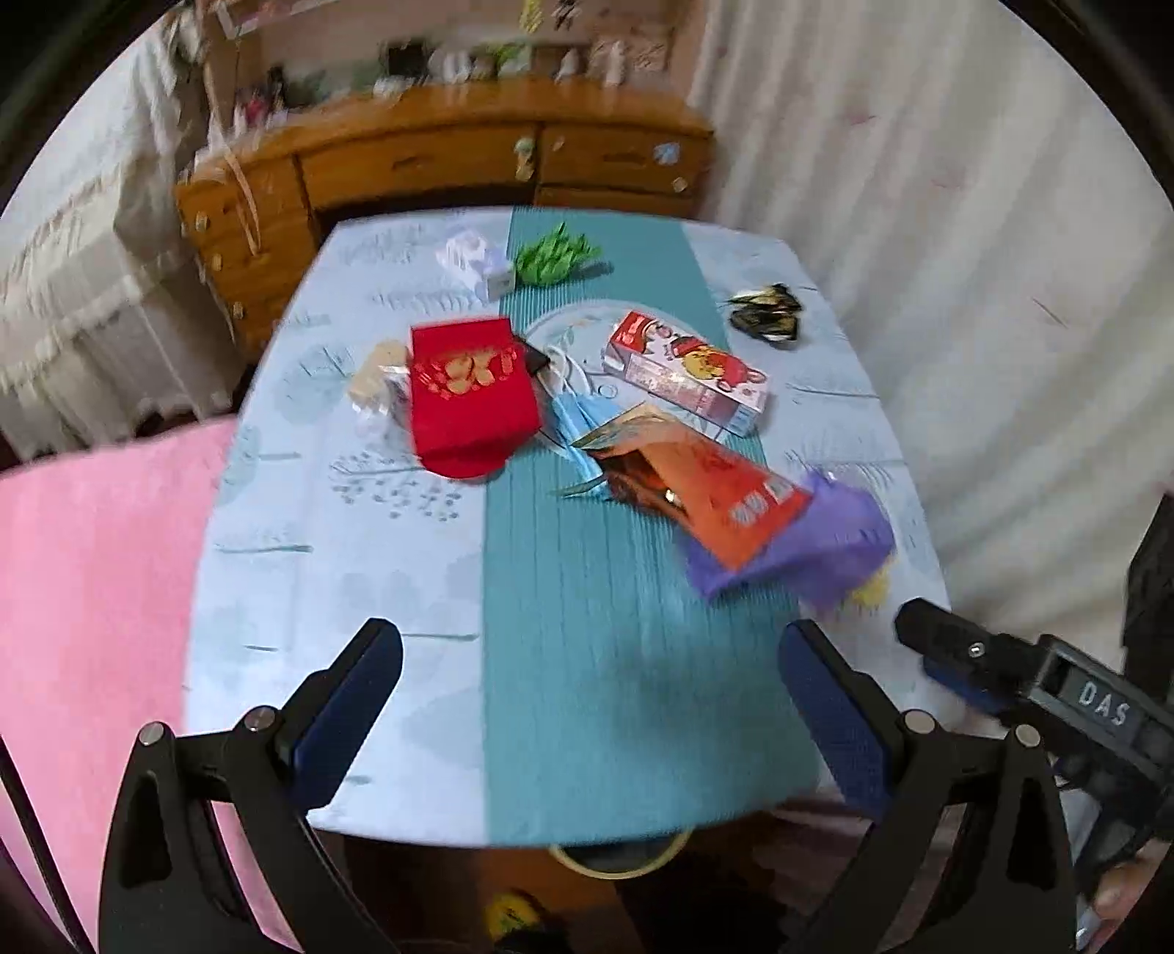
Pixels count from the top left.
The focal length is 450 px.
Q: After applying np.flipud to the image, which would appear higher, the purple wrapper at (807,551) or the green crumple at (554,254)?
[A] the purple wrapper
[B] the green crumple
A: A
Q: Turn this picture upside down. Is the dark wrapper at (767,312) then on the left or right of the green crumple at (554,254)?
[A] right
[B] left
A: B
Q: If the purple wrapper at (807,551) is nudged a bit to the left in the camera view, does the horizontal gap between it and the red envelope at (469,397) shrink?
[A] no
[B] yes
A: B
